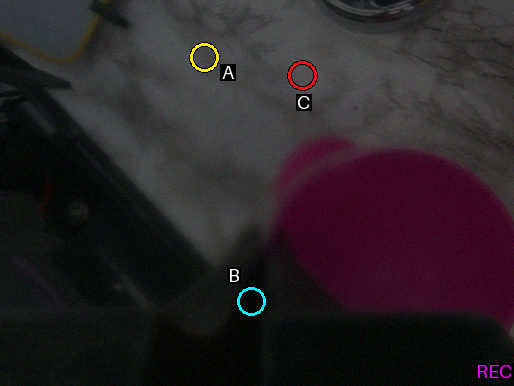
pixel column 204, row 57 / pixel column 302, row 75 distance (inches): 4.3
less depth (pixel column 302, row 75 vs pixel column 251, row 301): pixel column 251, row 301
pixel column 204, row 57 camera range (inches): 16.7
